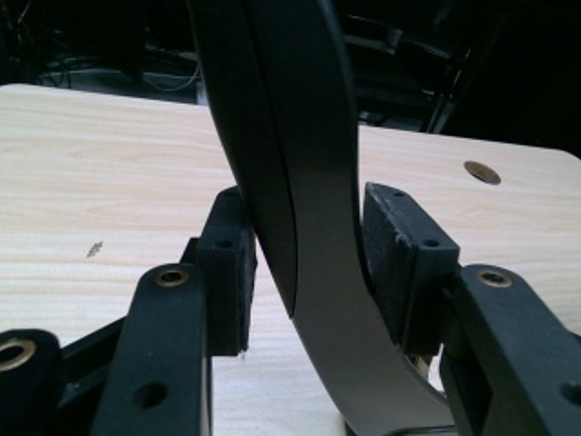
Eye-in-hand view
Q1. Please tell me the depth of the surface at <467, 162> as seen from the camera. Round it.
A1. Close to 0.52 metres.

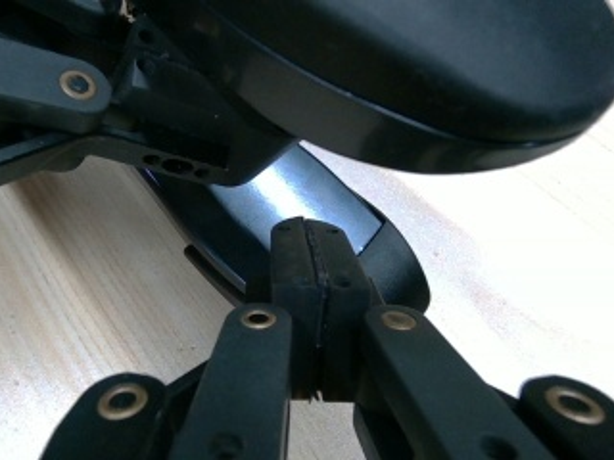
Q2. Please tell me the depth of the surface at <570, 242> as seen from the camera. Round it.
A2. Close to 0.15 metres.

